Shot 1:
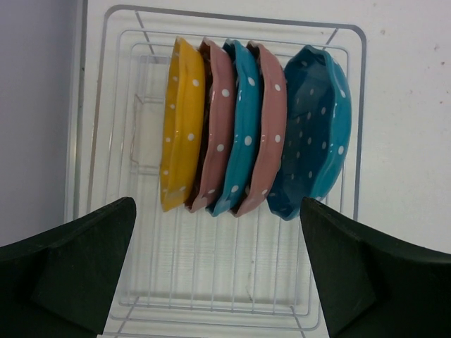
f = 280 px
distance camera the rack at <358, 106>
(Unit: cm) about 42.3 centimeters
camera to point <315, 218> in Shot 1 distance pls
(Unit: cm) about 12.6 centimeters
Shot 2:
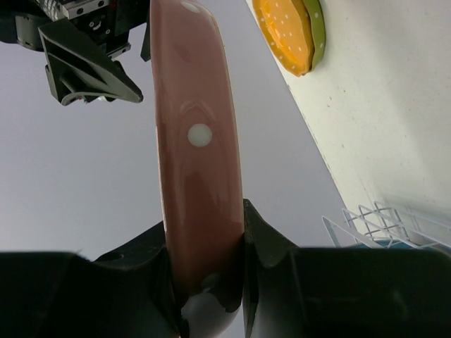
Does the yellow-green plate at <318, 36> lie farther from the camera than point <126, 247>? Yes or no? yes
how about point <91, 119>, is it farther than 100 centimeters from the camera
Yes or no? no
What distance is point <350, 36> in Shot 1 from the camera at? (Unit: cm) about 42.6 centimeters
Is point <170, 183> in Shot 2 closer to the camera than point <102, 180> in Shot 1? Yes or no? yes
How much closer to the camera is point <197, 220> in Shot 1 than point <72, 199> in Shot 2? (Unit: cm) 28.2 centimeters
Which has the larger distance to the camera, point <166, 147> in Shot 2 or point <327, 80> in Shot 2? point <327, 80> in Shot 2
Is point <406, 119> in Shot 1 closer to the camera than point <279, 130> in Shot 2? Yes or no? yes
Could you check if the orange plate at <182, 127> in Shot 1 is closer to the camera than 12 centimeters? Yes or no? no
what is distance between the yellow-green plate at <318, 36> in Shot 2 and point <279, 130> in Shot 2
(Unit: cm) about 32.2 centimeters
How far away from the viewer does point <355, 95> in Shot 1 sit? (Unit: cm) about 42.4 centimeters
